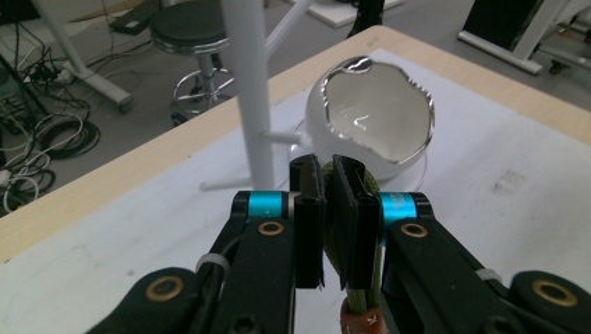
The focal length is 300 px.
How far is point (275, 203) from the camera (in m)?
0.087
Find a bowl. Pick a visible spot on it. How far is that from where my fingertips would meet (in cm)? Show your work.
Where the fingertips would meet: at (321, 187), depth ≈ 11.4 cm
Bowl: at (379, 116), depth ≈ 35.9 cm
Ahead = object depth - fingertip depth = 35.9 - 11.4 = 24.5 cm
Right of the fingertips ≈ 9.0 cm
Down from the fingertips ≈ -6.8 cm
Total distance = sqrt(ahead^2 + right^2 + down^2) = sqrt(24.5^2 + 9.0^2 + (-6.8)^2) = 27.0 cm
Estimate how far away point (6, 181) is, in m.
1.117
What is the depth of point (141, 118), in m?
1.388
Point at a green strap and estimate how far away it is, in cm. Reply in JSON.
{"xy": [361, 295], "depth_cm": 9.0}
